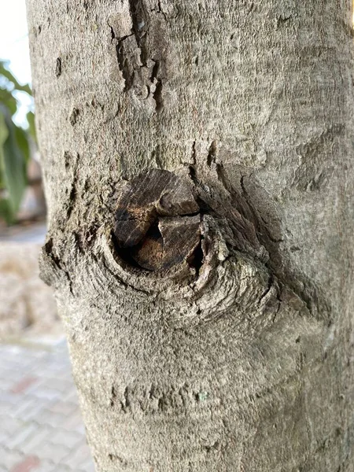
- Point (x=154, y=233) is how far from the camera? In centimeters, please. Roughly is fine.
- 135 centimetres
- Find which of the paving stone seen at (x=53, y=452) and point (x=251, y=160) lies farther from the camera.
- the paving stone seen at (x=53, y=452)
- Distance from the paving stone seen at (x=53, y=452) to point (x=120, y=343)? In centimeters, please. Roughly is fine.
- 212 centimetres
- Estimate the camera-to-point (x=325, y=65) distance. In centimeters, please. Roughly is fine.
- 136 centimetres
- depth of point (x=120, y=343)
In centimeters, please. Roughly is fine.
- 135 centimetres
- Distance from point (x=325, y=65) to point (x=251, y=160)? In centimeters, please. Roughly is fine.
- 25 centimetres
